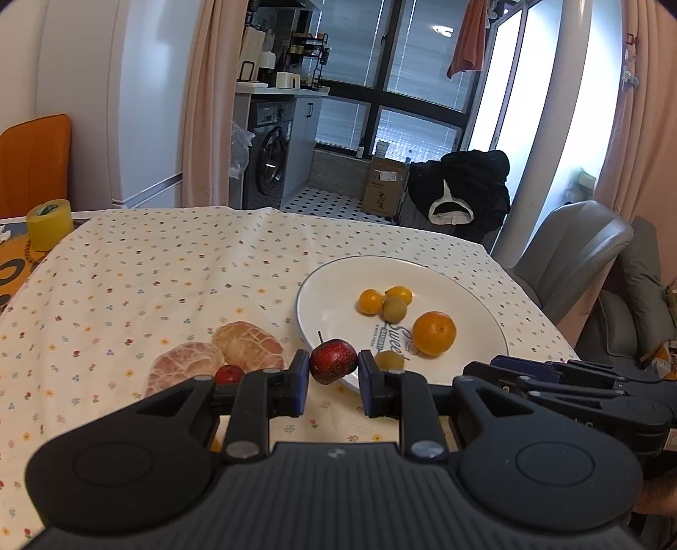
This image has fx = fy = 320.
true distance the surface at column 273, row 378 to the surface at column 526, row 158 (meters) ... 1.411
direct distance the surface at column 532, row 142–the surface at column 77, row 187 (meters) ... 1.727
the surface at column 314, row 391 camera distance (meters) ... 0.242
